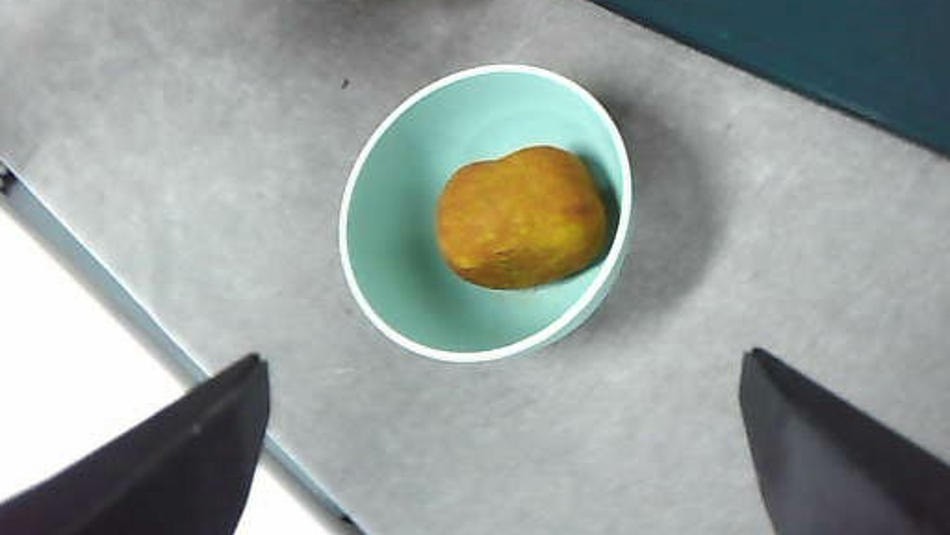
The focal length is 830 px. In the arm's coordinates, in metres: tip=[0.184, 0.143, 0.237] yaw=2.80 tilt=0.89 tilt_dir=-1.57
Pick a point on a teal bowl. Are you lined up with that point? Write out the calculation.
Teal bowl: pixel (479, 114)
Where the gripper would land, going straight down: (726, 506)
Gap right in the picture ≈ -0.081 m
Gap up in the picture ≈ 0.152 m
Picture right, in the arm's axes = (cos(yaw), sin(yaw)) = (cos(2.80), sin(2.80)) = (-0.942, 0.335)
Picture up, in the arm's axes = (-sin(yaw), cos(yaw)) = (-0.335, -0.942)
Move = gap right * picture right + gap up * picture up = -0.081 * (-0.942, 0.335) + 0.152 * (-0.335, -0.942) = (0.025, -0.170) m
New position = tip + move = (0.184, 0.143) + (0.025, -0.170) = (0.209, -0.027) m
Length of the move = sqrt(0.025^2 + (-0.170)^2) = 0.172 m
Lined up (within 0.02 m)? 0.172 >= 0.02, so no
